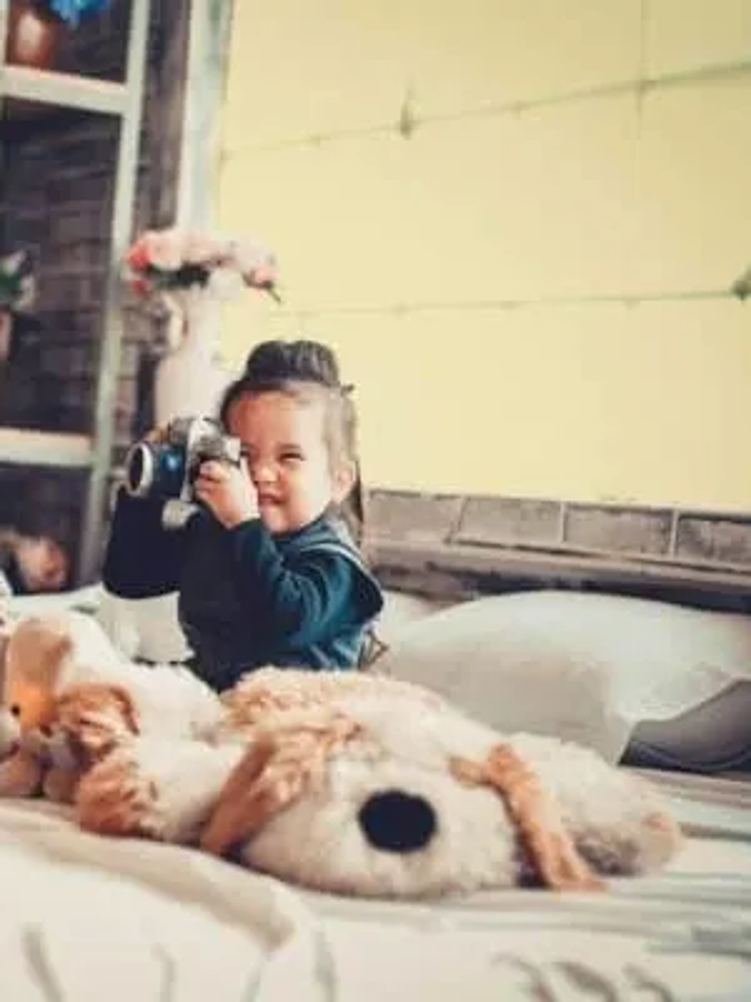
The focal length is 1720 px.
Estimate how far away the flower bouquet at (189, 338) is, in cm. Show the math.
Edge pixels: (194, 228), (194, 415)
Physical size ≈ 32.9 cm
Apparent size = 415 - 228 = 187 px
Distance from the camera = focal length * physical size / apparent size = 1720 * 32.9 / 187 = 302.6 cm
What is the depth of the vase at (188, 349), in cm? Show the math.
Edge pixels: (195, 288), (189, 416)
Physical size ≈ 22.5 cm
Apparent size = sqrt((195 - 189)^2 + (416 - 288)^2) = 128 px
Distance from the camera = focal length * physical size / apparent size = 1720 * 22.5 / 128 = 302.3 cm
